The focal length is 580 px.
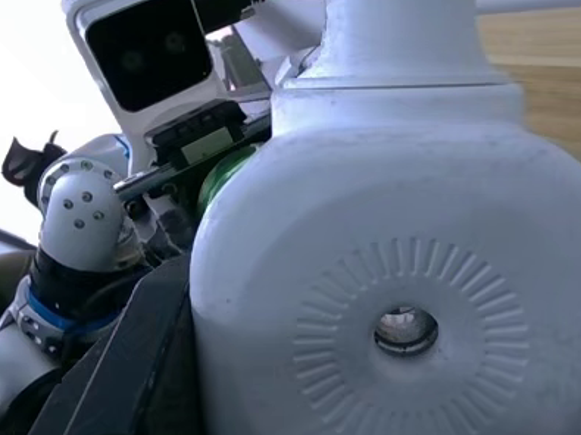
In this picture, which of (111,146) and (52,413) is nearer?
(52,413)

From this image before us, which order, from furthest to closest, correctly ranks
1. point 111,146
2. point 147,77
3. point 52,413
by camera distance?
point 111,146, point 147,77, point 52,413

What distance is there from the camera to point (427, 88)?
7.2 cm

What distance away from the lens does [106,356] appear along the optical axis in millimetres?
69

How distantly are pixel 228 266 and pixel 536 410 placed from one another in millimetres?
43

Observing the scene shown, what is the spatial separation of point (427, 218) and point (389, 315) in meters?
0.016

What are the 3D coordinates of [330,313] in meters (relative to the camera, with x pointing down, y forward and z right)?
(0.012, 0.071, 0.005)

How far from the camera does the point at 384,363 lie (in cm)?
7.4

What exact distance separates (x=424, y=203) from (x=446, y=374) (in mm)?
23

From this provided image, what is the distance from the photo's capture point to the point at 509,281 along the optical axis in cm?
6.8

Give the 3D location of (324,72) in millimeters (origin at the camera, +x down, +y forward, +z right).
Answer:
(-19, 77, 5)

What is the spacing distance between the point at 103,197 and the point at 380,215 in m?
0.266

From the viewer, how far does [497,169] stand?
6.6 cm

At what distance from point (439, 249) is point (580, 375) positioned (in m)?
0.024

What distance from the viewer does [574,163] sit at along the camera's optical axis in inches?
2.76

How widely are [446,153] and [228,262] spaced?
0.097 ft

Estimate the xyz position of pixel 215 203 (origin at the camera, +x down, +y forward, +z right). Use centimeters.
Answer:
(-0.2, 7.4, -0.9)

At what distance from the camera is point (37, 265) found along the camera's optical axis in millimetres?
342

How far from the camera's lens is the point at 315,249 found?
0.228 ft

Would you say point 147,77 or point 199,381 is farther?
point 147,77

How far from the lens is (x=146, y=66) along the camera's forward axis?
0.216 metres

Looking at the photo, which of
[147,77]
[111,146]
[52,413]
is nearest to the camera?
[52,413]
